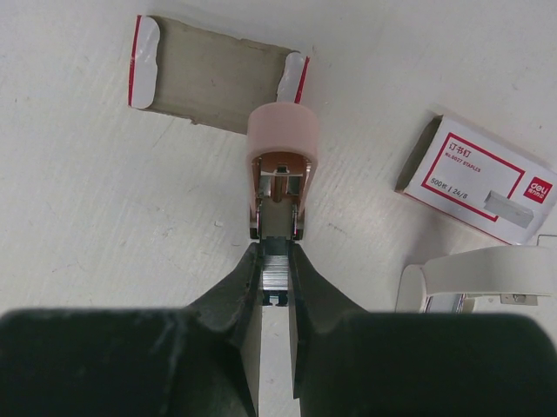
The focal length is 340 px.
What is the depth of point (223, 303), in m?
0.082
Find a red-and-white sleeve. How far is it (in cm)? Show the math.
Position in the image: (479, 169)
Edge pixels: (461, 221), (499, 142)
Size in the image = sqrt((499 - 461)^2 + (221 - 142)^2) = 88 px
Real size: about 3.9 cm
Distance from the camera = focal length * real size / size in the image = 340 * 3.9 / 88 = 15.1 cm
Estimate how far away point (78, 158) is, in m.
0.161
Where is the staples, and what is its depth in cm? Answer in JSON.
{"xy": [276, 271], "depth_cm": 15.1}
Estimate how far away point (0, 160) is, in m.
0.161
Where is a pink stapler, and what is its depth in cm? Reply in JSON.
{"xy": [280, 147], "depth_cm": 9.3}
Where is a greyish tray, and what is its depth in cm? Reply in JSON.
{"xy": [212, 78], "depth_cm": 15.3}
